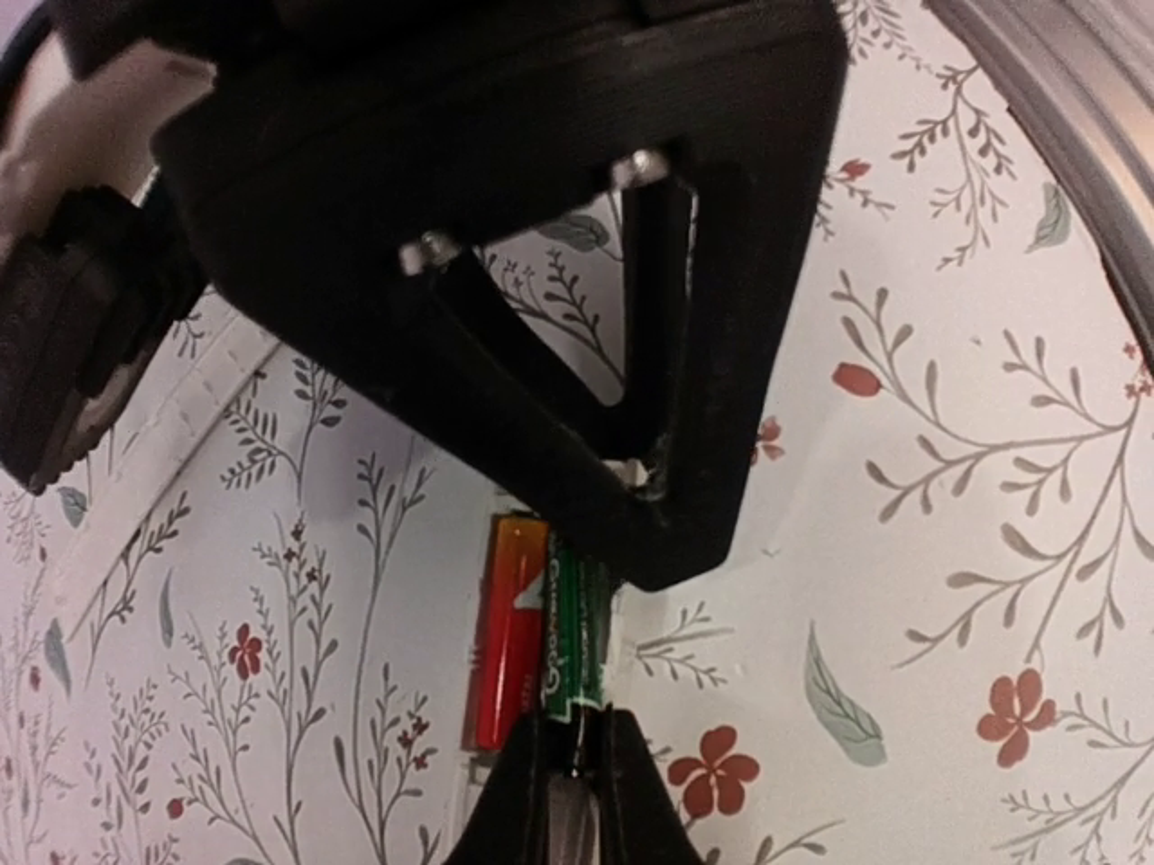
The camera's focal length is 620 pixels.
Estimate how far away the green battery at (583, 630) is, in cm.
10.2
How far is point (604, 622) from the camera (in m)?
0.099
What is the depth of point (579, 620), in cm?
9.7
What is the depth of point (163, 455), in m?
0.177
